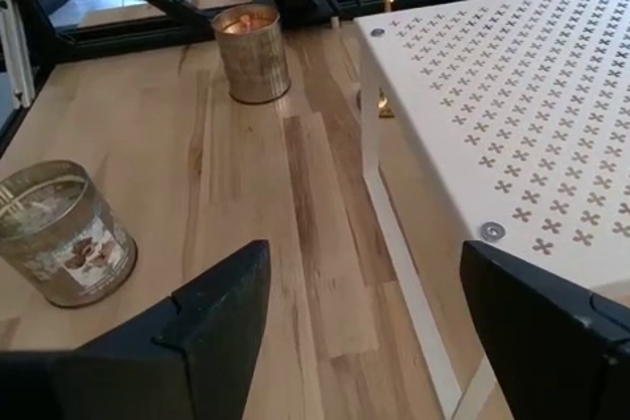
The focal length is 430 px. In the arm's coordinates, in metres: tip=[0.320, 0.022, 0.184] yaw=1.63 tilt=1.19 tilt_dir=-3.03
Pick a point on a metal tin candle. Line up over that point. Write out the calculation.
Metal tin candle: at (44, 221)
Going straight down, the gripper lands: below the picture
Offset right in the picture: about -0.232 m
Offset up in the picture: about 0.135 m
Picture right, in the arm's axes = (cos(yaw), sin(yaw)) = (cos(1.63), sin(1.63)) = (-0.059, 0.998)
Picture up, in the arm's axes = (-sin(yaw), cos(yaw)) = (-0.998, -0.059)
Move = offset right * picture right + offset up * picture up = -0.232 * (-0.059, 0.998) + 0.135 * (-0.998, -0.059) = (-0.121, -0.240) m
Target = tip + move = (0.320, 0.022) + (-0.121, -0.240) = (0.199, -0.218) m
Distance to move = sqrt((-0.121)^2 + (-0.240)^2) = 0.269 m
Lined up already (within 0.02 m)? 0.269 >= 0.02, so no
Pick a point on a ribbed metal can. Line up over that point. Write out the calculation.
Ribbed metal can: at (247, 24)
Going straight down, the gripper lands: below the picture
Offset right in the picture: about -0.125 m
Offset up in the picture: about 0.420 m
Picture right, in the arm's axes = (cos(yaw), sin(yaw)) = (cos(1.63), sin(1.63)) = (-0.059, 0.998)
Picture up, in the arm's axes = (-sin(yaw), cos(yaw)) = (-0.998, -0.059)
Move = offset right * picture right + offset up * picture up = -0.125 * (-0.059, 0.998) + 0.420 * (-0.998, -0.059) = (-0.412, -0.150) m
Target = tip + move = (0.320, 0.022) + (-0.412, -0.150) = (-0.092, -0.128) m
Distance to move = sqrt((-0.412)^2 + (-0.150)^2) = 0.438 m
Lined up already (within 0.02 m)? 0.438 >= 0.02, so no
